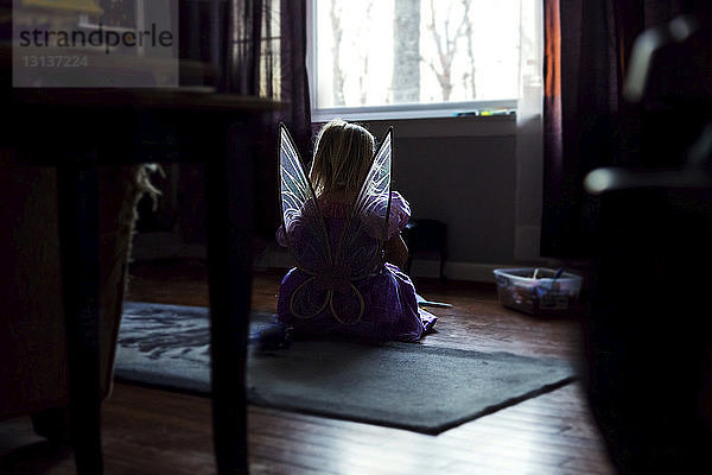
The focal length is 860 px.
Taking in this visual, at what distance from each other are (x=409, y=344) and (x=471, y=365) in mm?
317

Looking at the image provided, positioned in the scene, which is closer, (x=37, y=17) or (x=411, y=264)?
(x=37, y=17)

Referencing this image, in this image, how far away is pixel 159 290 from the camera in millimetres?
3809

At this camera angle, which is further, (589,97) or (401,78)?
(401,78)

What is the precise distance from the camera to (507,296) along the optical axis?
131 inches

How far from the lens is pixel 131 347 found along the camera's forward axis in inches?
102

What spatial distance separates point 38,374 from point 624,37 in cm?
276

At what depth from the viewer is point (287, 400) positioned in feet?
6.40

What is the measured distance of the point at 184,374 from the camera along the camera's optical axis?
2217 millimetres

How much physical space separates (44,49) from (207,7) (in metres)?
3.57

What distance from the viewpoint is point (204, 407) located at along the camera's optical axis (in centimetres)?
192

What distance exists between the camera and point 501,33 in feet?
13.4

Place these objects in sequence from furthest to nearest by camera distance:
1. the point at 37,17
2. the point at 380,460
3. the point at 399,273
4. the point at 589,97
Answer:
the point at 589,97, the point at 399,273, the point at 37,17, the point at 380,460

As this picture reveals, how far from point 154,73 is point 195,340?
1567 mm

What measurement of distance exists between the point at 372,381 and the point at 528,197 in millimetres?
1921

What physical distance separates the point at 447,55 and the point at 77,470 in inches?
129

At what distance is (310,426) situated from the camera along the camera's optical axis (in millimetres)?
1763

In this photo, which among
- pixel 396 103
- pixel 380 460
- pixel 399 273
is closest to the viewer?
pixel 380 460

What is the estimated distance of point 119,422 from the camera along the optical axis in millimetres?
1805

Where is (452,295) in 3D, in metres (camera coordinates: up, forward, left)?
(-0.25, 3.66, -0.41)

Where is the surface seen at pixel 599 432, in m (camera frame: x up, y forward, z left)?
(-0.39, 1.71, -0.49)

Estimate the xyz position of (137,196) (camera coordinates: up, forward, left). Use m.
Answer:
(0.07, 1.51, 0.39)
